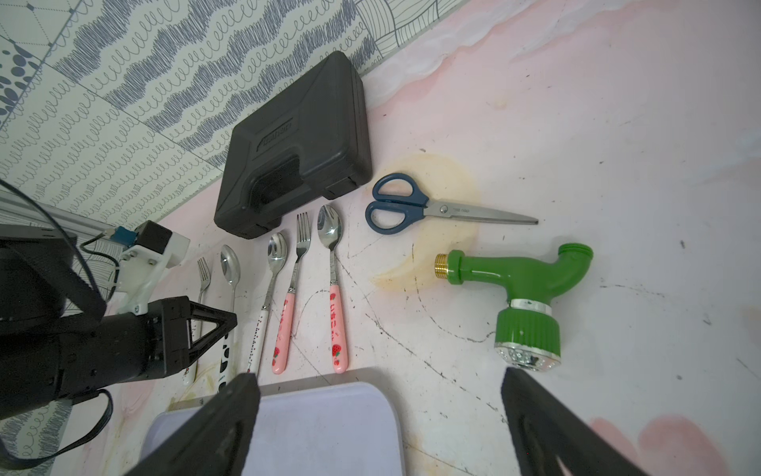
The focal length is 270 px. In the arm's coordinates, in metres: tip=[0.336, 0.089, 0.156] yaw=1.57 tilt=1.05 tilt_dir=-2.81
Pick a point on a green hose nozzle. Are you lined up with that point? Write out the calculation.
Green hose nozzle: at (527, 338)
Where the gripper would land if it went straight down: (468, 389)
Gap right in the picture: about 0.047 m
Gap up in the picture: about 0.026 m
Picture right, in the arm's axes = (cos(yaw), sin(yaw)) = (cos(1.57), sin(1.57)) = (0.001, 1.000)
Picture up, in the arm's axes = (-sin(yaw), cos(yaw)) = (-1.000, 0.001)
Move = gap right * picture right + gap up * picture up = 0.047 * (0.001, 1.000) + 0.026 * (-1.000, 0.001) = (-0.026, 0.047) m
New position = tip + move = (0.336, 0.089) + (-0.026, 0.047) = (0.310, 0.136) m
Length of the move = sqrt((-0.026)^2 + 0.047^2) = 0.054 m
Lined up (within 0.02 m)? 0.054 >= 0.02, so no
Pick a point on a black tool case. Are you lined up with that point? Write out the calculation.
Black tool case: at (299, 146)
Where the gripper would land if it went straight down: (468, 389)
Gap right in the picture: about -0.148 m
Gap up in the picture: about 0.242 m
Picture right, in the arm's axes = (cos(yaw), sin(yaw)) = (cos(1.57), sin(1.57)) = (0.001, 1.000)
Picture up, in the arm's axes = (-sin(yaw), cos(yaw)) = (-1.000, 0.001)
Move = gap right * picture right + gap up * picture up = -0.148 * (0.001, 1.000) + 0.242 * (-1.000, 0.001) = (-0.242, -0.148) m
New position = tip + move = (0.336, 0.089) + (-0.242, -0.148) = (0.094, -0.059) m
Length of the move = sqrt((-0.242)^2 + (-0.148)^2) = 0.284 m
Lined up (within 0.02 m)? 0.284 >= 0.02, so no
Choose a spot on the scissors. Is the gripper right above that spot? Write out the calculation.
Scissors: at (413, 205)
Where the gripper would land if it went straight down: (468, 389)
Gap right in the picture: about -0.030 m
Gap up in the picture: about 0.157 m
Picture right, in the arm's axes = (cos(yaw), sin(yaw)) = (cos(1.57), sin(1.57)) = (0.001, 1.000)
Picture up, in the arm's axes = (-sin(yaw), cos(yaw)) = (-1.000, 0.001)
Move = gap right * picture right + gap up * picture up = -0.030 * (0.001, 1.000) + 0.157 * (-1.000, 0.001) = (-0.157, -0.030) m
New position = tip + move = (0.336, 0.089) + (-0.157, -0.030) = (0.179, 0.059) m
Length of the move = sqrt((-0.157)^2 + (-0.030)^2) = 0.160 m
Lined up (within 0.02 m)? 0.160 >= 0.02, so no
